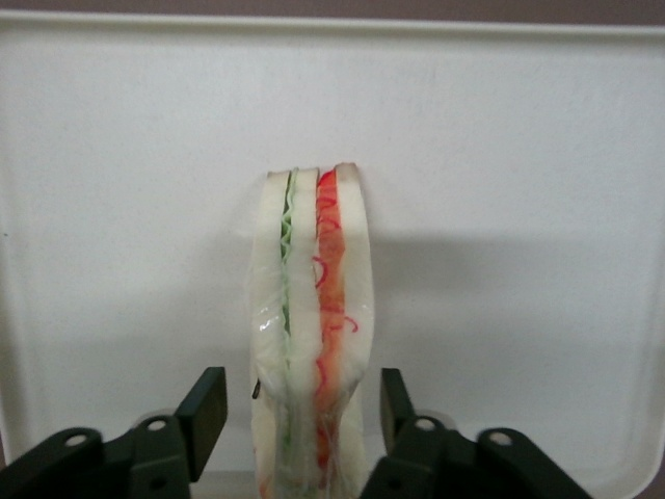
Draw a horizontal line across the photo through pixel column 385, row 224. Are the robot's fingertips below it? yes
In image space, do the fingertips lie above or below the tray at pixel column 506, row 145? below
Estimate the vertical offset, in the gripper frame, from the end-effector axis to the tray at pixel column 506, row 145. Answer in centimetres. up by 10.1 centimetres
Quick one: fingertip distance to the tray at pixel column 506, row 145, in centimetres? 15.6 centimetres
